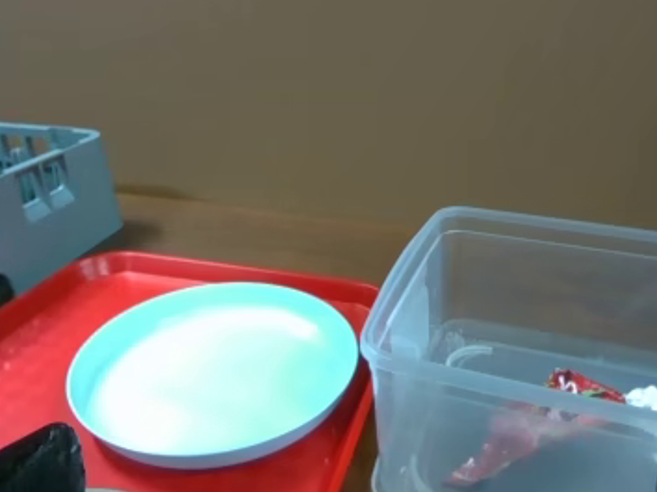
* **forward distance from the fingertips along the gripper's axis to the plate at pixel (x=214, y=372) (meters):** 0.255
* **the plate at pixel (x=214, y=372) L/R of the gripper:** left
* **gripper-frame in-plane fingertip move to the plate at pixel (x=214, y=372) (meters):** left: 0.107, down: 0.180
